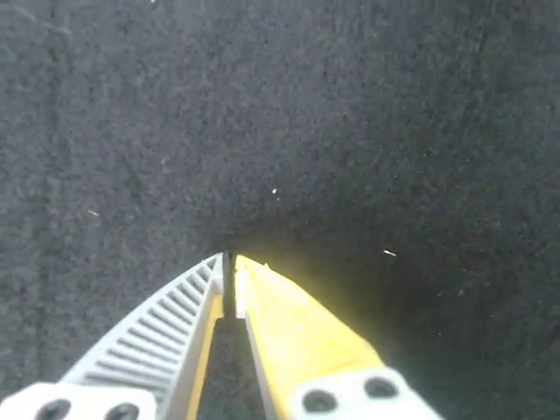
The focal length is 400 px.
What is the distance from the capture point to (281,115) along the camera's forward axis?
0.122 m

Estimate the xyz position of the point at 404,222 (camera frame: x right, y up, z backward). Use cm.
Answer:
(4.3, -0.6, -12.8)

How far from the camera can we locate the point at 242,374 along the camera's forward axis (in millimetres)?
136

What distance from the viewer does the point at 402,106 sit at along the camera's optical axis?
12.1cm

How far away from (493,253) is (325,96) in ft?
0.245

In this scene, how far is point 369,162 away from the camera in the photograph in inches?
4.89

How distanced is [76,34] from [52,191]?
0.157 feet

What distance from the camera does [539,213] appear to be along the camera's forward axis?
0.418 ft

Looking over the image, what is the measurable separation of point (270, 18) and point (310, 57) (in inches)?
0.62

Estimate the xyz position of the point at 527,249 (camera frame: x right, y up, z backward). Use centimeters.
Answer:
(8.3, -1.5, -13.0)

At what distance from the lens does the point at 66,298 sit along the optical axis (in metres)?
0.131

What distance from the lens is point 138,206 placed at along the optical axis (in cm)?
12.7

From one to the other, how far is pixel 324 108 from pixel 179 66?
0.148 feet

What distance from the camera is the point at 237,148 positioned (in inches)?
4.87

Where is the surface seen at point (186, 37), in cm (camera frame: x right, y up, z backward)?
(-2.5, 4.9, -11.8)

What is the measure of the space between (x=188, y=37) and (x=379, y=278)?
0.096m

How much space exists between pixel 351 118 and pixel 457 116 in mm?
32

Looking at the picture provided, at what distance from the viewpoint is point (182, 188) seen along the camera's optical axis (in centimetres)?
12.6
